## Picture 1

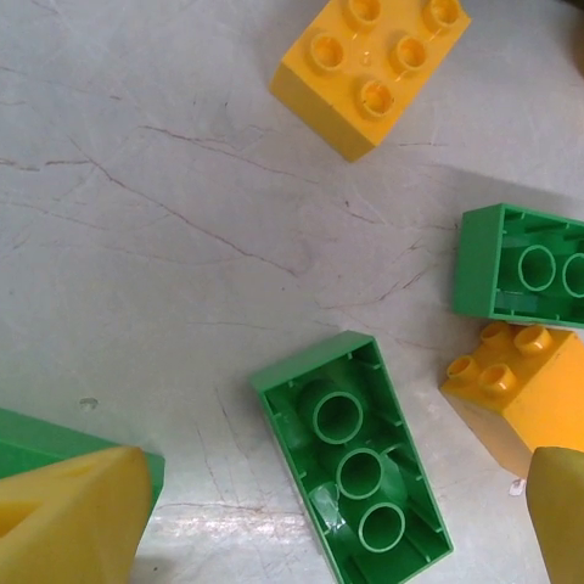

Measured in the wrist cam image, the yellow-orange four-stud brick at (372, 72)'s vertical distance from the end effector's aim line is 7 cm up.
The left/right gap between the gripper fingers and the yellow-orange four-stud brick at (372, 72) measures 1 cm to the right.
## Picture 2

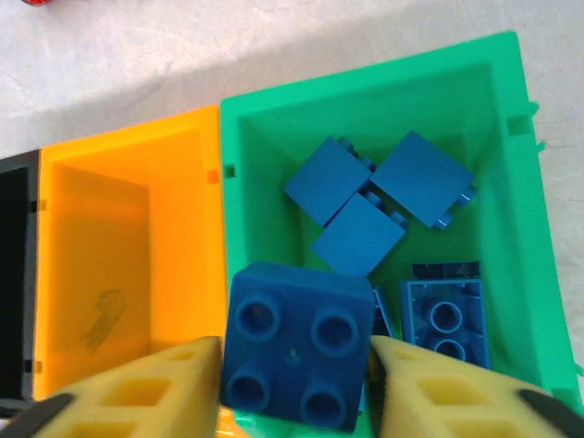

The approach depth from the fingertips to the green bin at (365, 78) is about 9 cm.
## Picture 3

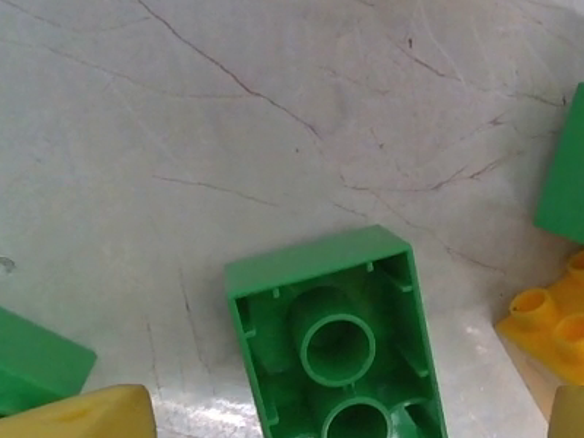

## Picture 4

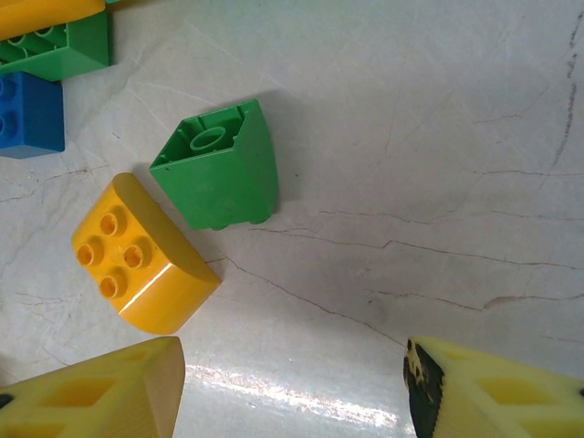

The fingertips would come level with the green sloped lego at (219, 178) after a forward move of 4 cm.
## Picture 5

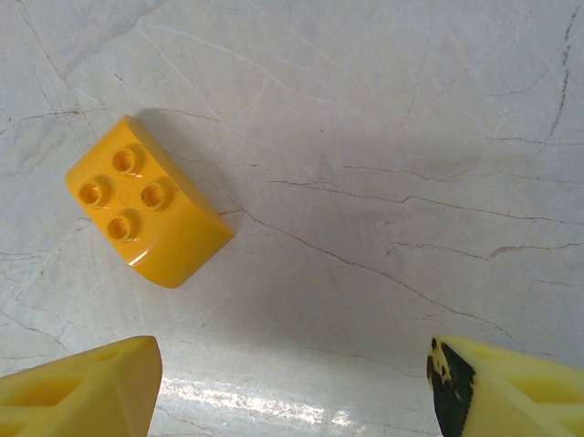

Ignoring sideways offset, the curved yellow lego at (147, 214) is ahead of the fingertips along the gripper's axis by 4 cm.
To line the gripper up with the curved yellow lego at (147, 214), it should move 5 cm to the left and 2 cm up.
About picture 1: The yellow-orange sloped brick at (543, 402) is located 6 cm from the end effector's fingertips.
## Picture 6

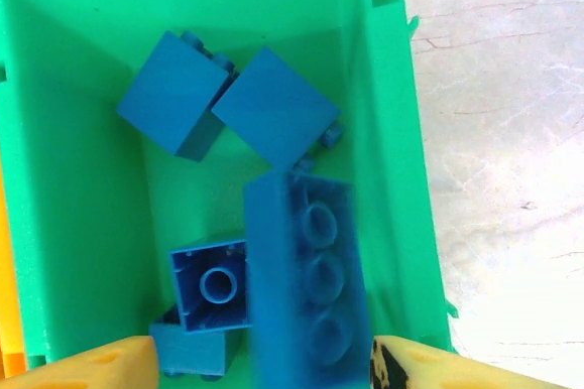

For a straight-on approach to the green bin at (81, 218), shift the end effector 6 cm to the left and 1 cm up.
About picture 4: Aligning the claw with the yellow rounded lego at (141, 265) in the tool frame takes 5 cm to the left and 0 cm up.
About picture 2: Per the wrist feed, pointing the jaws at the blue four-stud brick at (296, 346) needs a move up.
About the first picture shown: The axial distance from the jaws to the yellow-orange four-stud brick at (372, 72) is 7 cm.
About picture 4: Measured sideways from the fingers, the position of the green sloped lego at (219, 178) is 2 cm to the left.
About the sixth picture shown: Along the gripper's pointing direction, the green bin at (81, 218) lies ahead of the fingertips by 5 cm.
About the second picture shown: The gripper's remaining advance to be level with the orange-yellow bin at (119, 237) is 14 cm.
